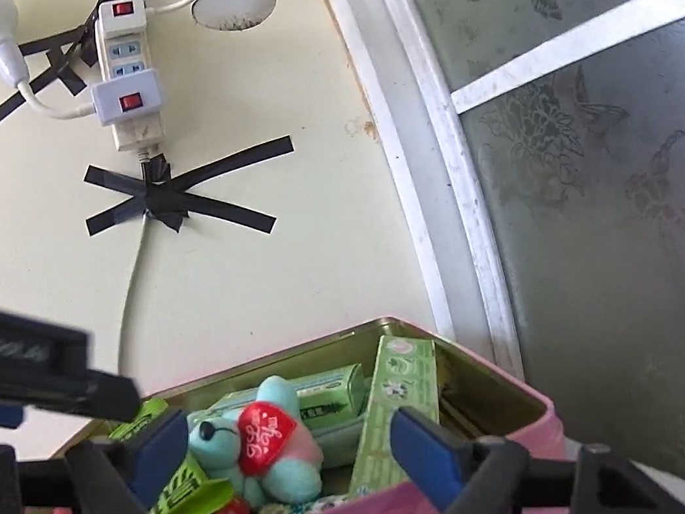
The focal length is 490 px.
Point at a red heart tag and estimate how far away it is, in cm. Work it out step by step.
Location: (266, 427)
Edge pixels: (240, 468), (276, 407)
Size in the image = √((276 − 240)² + (468 − 407)²) = 71 px
Real size ≈ 4.3 cm
Distance from the camera = focal length × real size / size in the image = 490 × 4.3 / 71 = 29.7 cm
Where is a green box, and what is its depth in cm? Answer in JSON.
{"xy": [404, 374], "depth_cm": 29.3}
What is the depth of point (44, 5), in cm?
43.3
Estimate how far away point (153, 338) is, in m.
0.495
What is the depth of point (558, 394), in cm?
45.2
